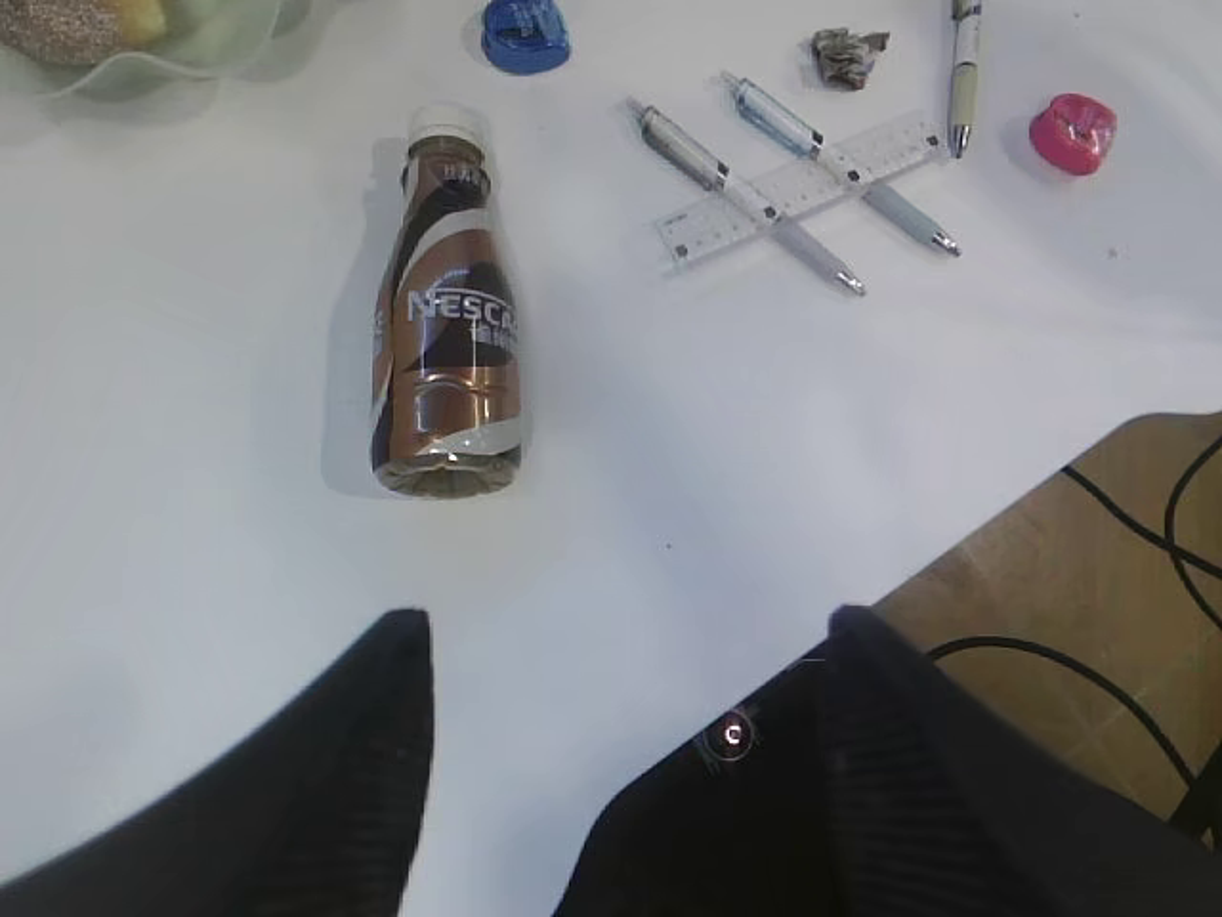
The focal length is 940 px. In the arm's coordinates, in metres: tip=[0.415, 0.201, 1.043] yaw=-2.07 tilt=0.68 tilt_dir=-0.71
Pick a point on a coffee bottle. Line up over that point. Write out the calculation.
Coffee bottle: at (447, 400)
Spot straight below the gripper: (504, 700)
Error right in the image ~ -0.029 m
Error up in the image ~ 0.105 m
Image right, in the arm's axes = (cos(yaw), sin(yaw)) = (cos(-2.07), sin(-2.07)) = (-0.479, -0.878)
Image up, in the arm's axes = (-sin(yaw), cos(yaw)) = (0.878, -0.479)
Move = error right * image right + error up * image up = -0.029 * (-0.479, -0.878) + 0.105 * (0.878, -0.479) = (0.106, -0.025) m
Target = tip + move = (0.415, 0.201) + (0.106, -0.025) = (0.521, 0.176) m
Distance to move = sqrt(0.106**2 + (-0.025)**2) = 0.109 m
Already lined up (within 0.02 m)? 0.109 >= 0.02, so no
